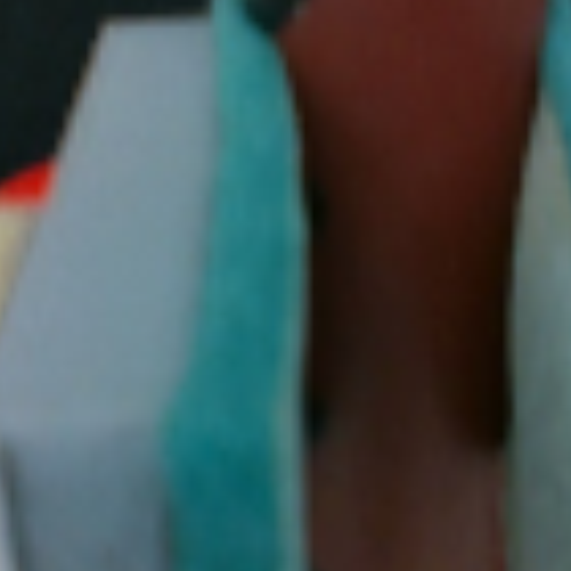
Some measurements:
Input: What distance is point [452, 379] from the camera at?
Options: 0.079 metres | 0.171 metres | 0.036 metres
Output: 0.079 metres
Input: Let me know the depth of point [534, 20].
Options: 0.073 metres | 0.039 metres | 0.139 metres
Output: 0.073 metres
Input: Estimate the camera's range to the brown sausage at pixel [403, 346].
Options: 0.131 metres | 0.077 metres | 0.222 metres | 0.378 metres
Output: 0.077 metres
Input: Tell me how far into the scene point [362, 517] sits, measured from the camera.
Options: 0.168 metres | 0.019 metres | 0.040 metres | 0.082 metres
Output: 0.082 metres
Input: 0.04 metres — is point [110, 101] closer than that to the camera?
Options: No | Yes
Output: No
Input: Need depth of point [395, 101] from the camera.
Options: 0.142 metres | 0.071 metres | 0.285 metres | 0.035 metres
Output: 0.071 metres
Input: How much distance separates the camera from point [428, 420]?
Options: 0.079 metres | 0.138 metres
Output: 0.079 metres
